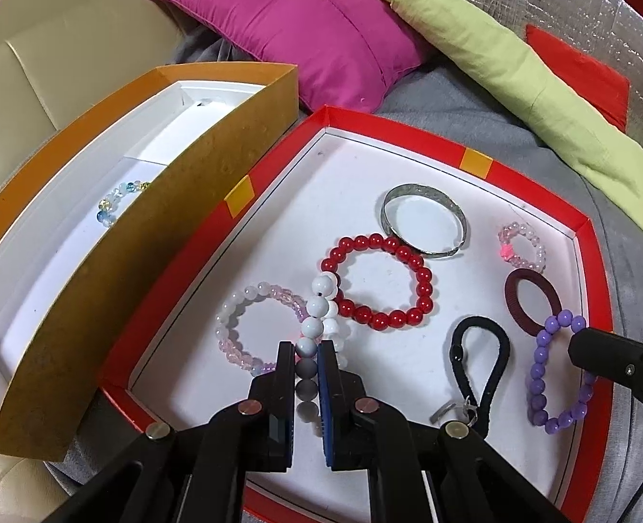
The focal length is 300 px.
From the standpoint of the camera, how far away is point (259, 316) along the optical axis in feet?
0.502

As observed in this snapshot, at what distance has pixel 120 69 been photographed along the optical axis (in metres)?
0.251

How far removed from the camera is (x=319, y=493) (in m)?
0.103

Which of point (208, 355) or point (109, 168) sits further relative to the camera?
point (109, 168)

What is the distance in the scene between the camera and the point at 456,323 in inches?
5.88

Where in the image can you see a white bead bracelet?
(320, 310)

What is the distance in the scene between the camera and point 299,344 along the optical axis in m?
0.123

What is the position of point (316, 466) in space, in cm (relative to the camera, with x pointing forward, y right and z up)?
(11.0, -0.1, -9.2)

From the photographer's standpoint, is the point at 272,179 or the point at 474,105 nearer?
the point at 272,179

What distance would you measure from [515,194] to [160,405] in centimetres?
29.6

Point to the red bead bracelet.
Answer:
[379,281]

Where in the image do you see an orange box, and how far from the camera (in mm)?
[62, 310], 93 mm

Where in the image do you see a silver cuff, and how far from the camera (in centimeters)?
(426,219), 19.4 centimeters

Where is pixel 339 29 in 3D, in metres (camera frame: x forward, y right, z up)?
(0.257, 0.025, 0.263)

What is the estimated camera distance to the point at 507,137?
12.05 inches

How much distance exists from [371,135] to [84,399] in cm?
28.7

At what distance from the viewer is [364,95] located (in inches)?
11.09

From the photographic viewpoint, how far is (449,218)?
19.6 cm

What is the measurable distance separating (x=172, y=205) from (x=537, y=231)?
10.67 inches

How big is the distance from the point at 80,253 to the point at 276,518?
214 mm
